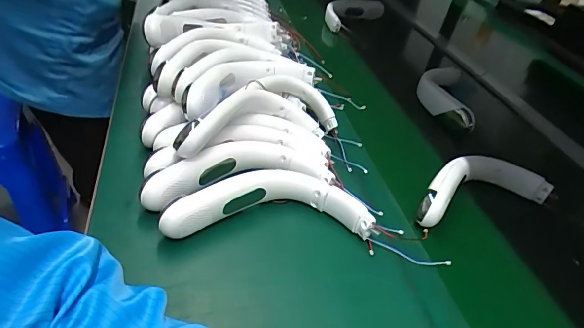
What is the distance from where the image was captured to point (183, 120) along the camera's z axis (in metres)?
0.520

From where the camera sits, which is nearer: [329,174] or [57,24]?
[329,174]

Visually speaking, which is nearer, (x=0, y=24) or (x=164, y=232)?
(x=164, y=232)

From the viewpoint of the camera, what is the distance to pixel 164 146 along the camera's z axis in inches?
19.12

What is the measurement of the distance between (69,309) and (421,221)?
406mm

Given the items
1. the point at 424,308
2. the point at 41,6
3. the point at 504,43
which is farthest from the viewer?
the point at 504,43

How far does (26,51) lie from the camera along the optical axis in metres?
0.775

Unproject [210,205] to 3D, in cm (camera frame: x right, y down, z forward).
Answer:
(-9.1, 4.6, 43.4)

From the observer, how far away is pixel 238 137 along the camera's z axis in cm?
53.6

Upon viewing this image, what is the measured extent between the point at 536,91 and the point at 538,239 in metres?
0.511

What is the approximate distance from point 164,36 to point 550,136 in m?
1.344

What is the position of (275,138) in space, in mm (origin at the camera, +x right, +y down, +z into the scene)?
(-23, -37, 556)

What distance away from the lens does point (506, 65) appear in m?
1.335

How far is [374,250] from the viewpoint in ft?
1.523

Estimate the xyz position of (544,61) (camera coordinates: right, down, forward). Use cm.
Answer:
(81.2, -33.0, 125.4)

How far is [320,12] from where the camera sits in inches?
40.60

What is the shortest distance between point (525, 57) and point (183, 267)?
4.365 feet

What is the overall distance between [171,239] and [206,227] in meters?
0.040

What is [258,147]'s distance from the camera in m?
0.532

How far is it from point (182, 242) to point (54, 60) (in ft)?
1.878

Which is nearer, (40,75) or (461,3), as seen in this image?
(40,75)

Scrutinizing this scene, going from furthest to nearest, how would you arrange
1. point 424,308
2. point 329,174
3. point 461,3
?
point 461,3
point 329,174
point 424,308

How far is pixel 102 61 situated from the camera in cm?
81.8
